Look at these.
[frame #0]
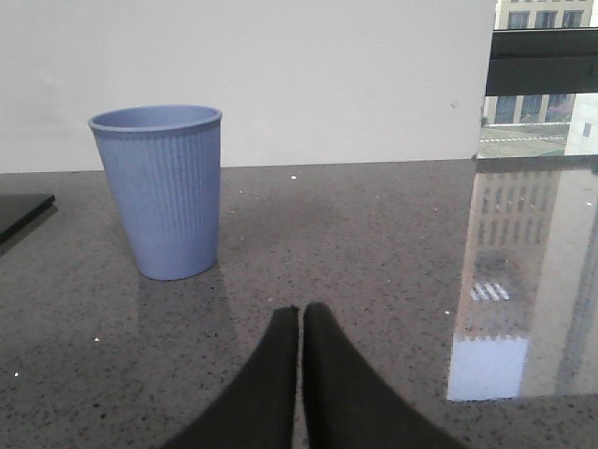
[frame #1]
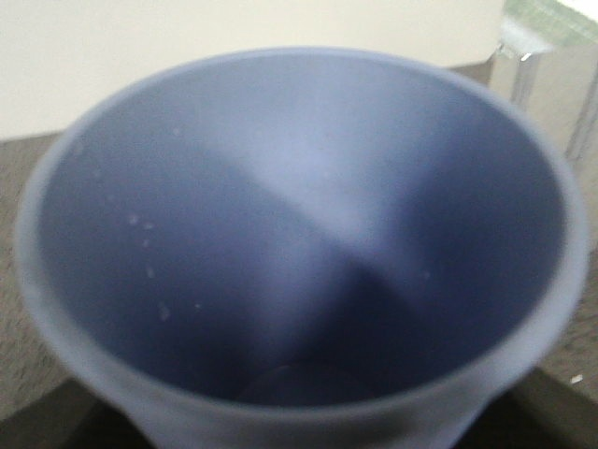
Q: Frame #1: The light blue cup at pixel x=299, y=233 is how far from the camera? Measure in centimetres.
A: 12.7 centimeters
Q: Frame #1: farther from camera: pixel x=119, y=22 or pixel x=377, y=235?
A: Pixel x=119, y=22
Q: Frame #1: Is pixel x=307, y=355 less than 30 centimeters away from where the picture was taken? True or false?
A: True
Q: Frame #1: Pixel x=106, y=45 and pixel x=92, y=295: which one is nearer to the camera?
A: Pixel x=92, y=295
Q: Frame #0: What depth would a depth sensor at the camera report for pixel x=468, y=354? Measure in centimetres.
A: 24.3 centimeters
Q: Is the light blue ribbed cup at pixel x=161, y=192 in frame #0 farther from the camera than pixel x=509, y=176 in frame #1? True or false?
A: True
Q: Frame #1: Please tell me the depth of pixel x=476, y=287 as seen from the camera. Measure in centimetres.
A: 8.9 centimeters
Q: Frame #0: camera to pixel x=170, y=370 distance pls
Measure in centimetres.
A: 23.5 centimeters
